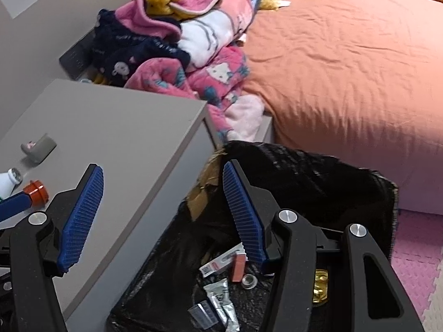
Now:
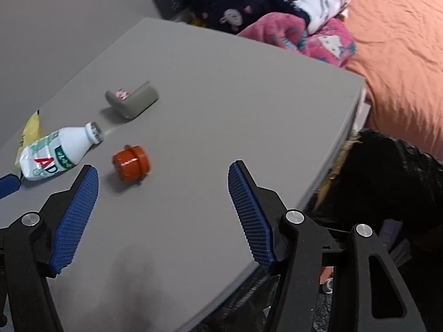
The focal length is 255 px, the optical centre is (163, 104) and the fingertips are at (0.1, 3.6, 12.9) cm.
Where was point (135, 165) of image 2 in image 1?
[37, 194]
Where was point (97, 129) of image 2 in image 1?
[16, 172]
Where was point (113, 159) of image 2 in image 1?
[22, 190]
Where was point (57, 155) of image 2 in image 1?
out of view
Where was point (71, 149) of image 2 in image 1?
[0, 189]
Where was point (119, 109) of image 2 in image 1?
[30, 156]
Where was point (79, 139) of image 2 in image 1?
[5, 181]
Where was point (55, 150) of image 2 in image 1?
out of view
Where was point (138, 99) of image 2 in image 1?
[40, 147]
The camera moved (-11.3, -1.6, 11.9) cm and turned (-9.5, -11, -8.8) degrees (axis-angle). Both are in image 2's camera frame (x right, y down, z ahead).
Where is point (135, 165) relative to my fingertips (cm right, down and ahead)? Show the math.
In image 1: (37, 194)
Lens distortion: too large to triangulate
Depth by eye ≈ 27.5 cm
Right of the camera ≈ -3.1 cm
Down from the camera ≈ 6.8 cm
From the fingertips = (right, down, depth) - fingertips = (-3.1, 6.8, 27.5) - (0.1, 3.6, 12.9) = (-3.2, 3.2, 14.6) cm
Between the fingers? no
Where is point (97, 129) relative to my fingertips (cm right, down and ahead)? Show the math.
In image 1: (16, 172)
Lens distortion: too large to triangulate
Depth by eye ≈ 35.9 cm
Right of the camera ≈ -9.5 cm
Down from the camera ≈ 3.6 cm
From the fingertips = (right, down, depth) - fingertips = (-9.5, 3.6, 35.9) - (0.1, 3.6, 12.9) = (-9.6, 0.0, 23.0) cm
Between the fingers? no
